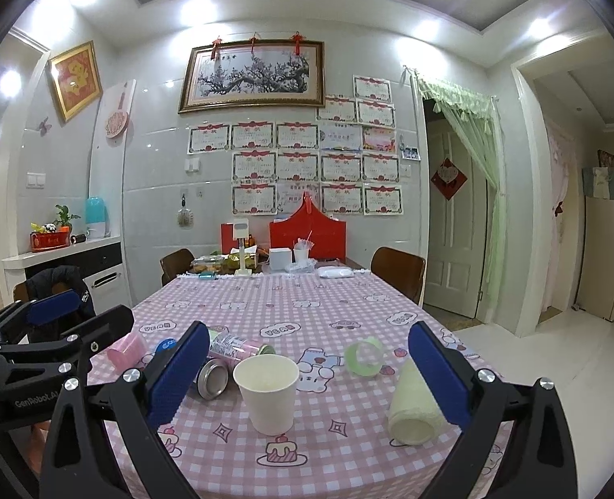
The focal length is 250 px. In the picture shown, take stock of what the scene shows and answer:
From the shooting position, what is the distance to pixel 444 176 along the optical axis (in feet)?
7.106

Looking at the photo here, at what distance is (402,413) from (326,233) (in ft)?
3.807

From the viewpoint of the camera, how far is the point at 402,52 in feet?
4.634

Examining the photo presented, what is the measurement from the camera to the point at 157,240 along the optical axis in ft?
4.720

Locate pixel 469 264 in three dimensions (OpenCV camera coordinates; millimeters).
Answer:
(1544, 135, 2020)

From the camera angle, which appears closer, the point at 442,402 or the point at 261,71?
the point at 442,402

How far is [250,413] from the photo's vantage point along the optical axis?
24.0cm

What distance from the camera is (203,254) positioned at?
1.485 meters

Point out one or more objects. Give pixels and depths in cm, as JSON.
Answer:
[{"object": "pale yellow cup", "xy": [414, 406], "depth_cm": 20.3}, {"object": "green tape roll", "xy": [364, 357], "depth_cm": 41.5}, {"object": "pink cup", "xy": [125, 351], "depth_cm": 31.4}]

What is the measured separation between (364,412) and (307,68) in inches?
71.06

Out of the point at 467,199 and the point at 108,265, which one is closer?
the point at 108,265

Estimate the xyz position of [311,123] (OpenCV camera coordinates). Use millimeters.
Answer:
(30, -795, 1444)

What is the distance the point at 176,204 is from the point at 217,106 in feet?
2.270

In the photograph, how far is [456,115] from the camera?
1.495 m

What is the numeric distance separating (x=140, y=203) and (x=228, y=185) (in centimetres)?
64.9

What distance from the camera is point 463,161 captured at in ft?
6.352

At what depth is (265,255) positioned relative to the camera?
1370mm

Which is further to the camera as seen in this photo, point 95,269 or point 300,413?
point 95,269
